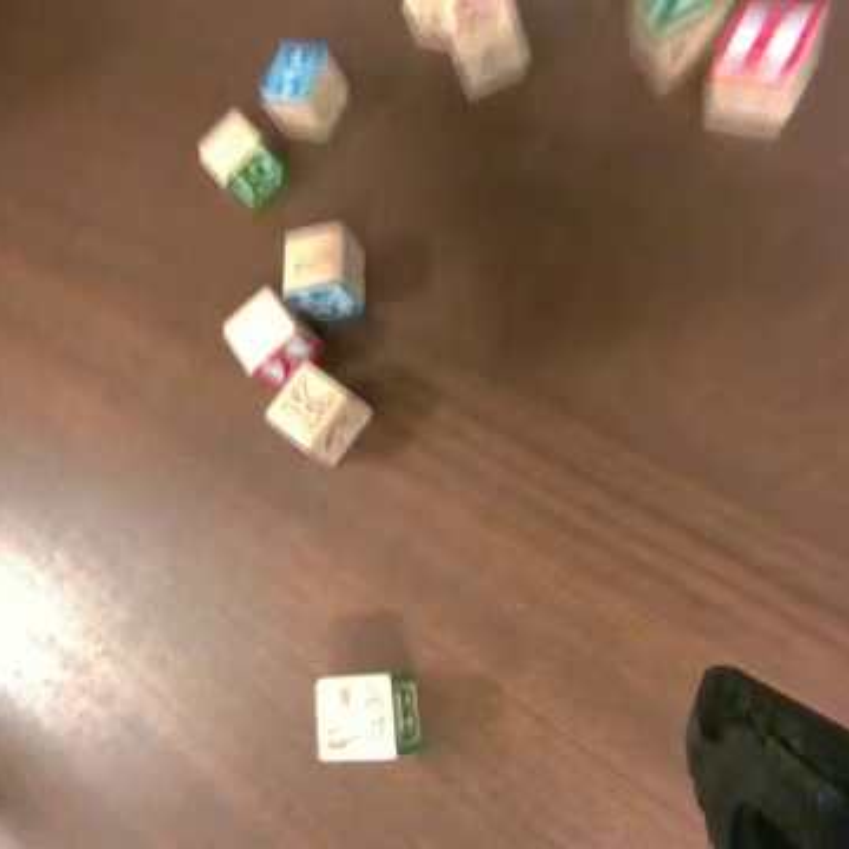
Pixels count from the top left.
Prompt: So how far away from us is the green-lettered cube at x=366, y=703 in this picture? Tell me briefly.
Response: Its depth is about 284 mm.

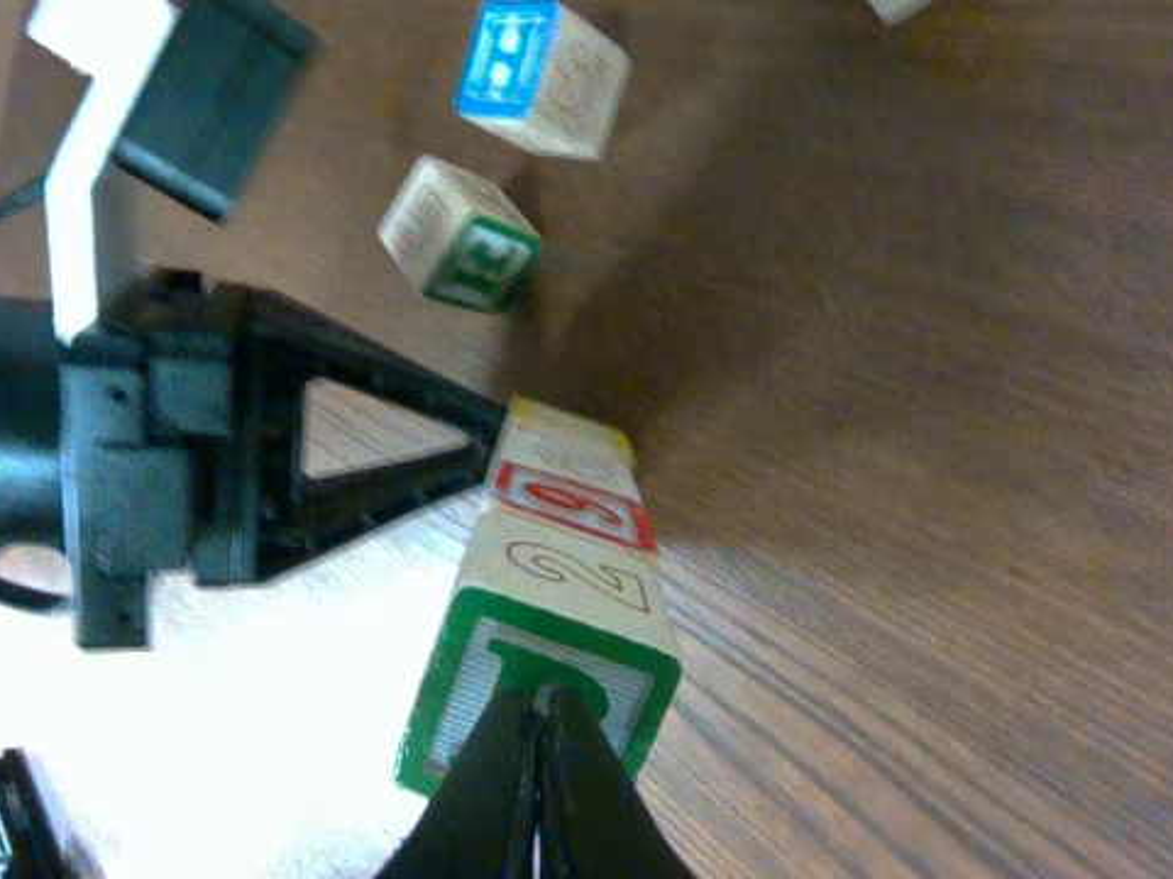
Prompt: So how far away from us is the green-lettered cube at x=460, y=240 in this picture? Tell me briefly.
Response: Its depth is about 220 mm.

